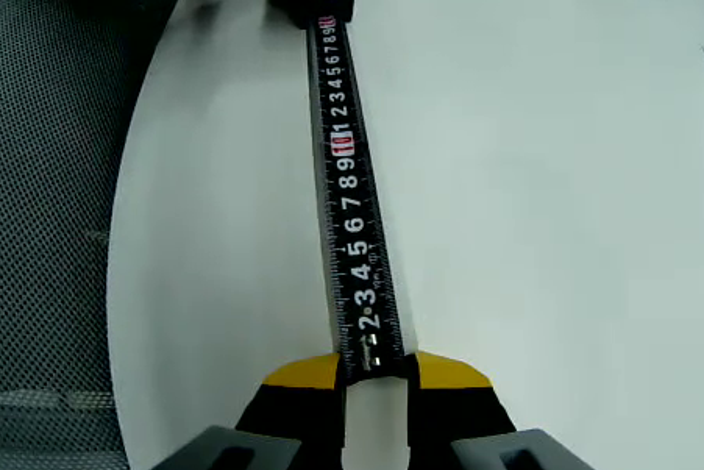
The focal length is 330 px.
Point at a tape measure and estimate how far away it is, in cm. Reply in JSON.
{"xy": [355, 255], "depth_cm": 12.4}
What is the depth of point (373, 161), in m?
0.161
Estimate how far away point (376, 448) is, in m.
0.109
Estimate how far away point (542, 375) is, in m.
0.118
